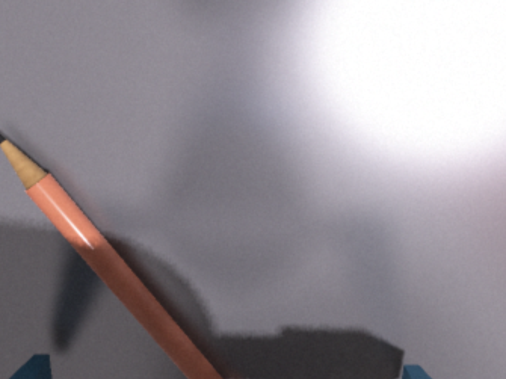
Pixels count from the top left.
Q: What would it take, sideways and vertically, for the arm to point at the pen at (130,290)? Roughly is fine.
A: 2 cm left, then 3 cm up
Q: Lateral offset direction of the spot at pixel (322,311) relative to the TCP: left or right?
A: right
